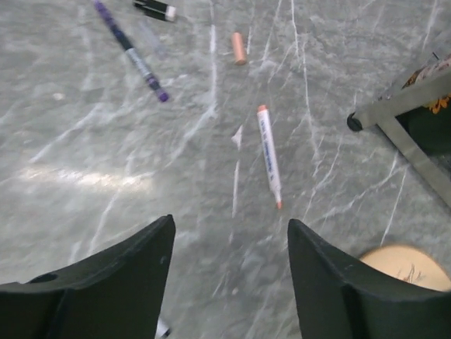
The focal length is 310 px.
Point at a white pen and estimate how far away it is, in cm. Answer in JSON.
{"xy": [263, 117], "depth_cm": 32.5}
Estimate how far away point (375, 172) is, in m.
0.368
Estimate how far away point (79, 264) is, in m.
0.087
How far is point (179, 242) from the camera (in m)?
0.305
